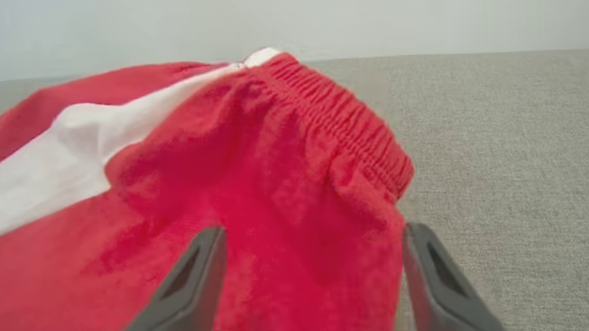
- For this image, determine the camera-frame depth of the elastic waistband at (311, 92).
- That's 0.150 meters.
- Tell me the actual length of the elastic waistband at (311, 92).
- That's around 0.066 meters.
